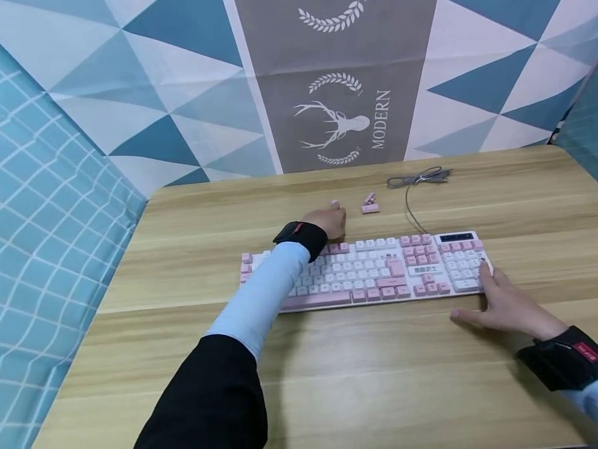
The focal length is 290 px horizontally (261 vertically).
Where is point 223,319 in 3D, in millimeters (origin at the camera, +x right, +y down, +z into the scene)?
(-81, 114, 320)

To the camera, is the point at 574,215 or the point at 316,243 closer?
the point at 316,243

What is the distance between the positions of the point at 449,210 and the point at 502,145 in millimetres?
277

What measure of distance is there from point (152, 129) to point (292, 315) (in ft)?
1.651

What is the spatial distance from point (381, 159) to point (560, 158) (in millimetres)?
401

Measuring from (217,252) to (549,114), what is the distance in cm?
77.3

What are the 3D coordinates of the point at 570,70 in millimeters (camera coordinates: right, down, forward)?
(505, -318, 495)

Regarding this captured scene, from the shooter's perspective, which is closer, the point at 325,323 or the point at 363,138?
the point at 325,323

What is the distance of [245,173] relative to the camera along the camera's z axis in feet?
2.434

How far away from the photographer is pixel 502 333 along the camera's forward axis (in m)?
0.410

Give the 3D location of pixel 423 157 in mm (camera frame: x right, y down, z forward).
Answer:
(304, -182, 679)

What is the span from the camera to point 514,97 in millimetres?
540

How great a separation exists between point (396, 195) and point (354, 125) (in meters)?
0.188

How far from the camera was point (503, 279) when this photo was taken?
0.428 meters

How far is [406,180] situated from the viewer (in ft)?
2.070

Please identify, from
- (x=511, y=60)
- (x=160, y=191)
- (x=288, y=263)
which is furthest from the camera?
(x=160, y=191)

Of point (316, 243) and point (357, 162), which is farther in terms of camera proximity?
point (357, 162)

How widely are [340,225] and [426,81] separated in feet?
1.117

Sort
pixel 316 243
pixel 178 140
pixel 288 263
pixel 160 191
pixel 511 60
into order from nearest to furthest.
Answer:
pixel 288 263 < pixel 316 243 < pixel 511 60 < pixel 178 140 < pixel 160 191

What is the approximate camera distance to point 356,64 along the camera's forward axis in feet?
1.629

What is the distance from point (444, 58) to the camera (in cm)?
48.2

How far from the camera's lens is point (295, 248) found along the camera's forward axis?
0.404 m

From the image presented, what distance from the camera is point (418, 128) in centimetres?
60.9
